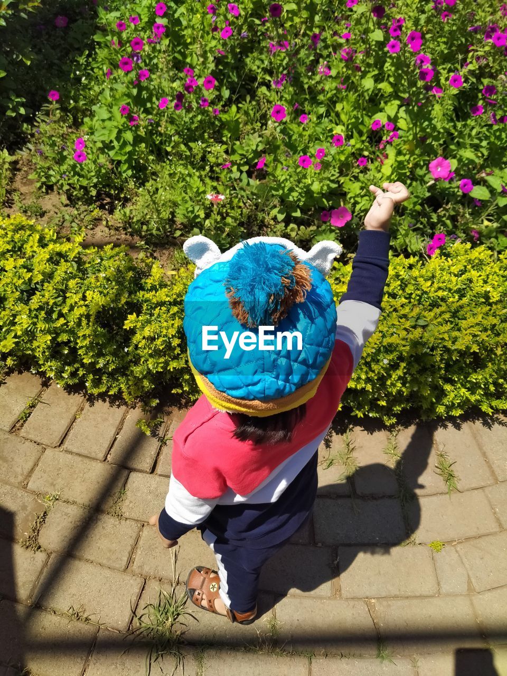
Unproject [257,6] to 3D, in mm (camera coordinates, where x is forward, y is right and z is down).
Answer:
(4059, 34, -2842)

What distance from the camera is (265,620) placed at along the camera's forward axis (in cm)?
214

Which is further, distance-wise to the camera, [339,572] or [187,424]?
[339,572]

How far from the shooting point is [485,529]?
2428mm

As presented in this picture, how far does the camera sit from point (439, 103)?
331 centimetres

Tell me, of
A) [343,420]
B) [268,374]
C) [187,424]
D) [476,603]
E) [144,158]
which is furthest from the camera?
[144,158]

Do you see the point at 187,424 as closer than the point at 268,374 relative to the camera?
No

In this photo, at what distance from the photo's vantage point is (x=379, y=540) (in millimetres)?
2387

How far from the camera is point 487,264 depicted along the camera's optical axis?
2.80m

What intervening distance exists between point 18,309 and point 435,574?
250cm

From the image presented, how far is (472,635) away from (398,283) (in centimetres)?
173

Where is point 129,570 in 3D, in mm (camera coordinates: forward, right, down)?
(2230, -584, 1097)

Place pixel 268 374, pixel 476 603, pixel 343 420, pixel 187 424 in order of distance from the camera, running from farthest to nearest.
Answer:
pixel 343 420, pixel 476 603, pixel 187 424, pixel 268 374

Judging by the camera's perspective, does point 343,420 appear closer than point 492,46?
Yes

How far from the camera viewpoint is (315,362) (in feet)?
3.33

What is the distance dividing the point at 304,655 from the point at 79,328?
1.88 m

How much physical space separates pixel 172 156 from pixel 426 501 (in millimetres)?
2892

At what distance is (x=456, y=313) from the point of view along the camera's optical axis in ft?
8.43

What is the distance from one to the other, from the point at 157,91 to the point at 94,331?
6.91 feet

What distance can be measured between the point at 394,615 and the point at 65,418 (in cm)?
197

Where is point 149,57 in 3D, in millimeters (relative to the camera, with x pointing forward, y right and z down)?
(3678, -807, -2182)

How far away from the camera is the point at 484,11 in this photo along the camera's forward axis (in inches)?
166

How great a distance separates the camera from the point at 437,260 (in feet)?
9.15
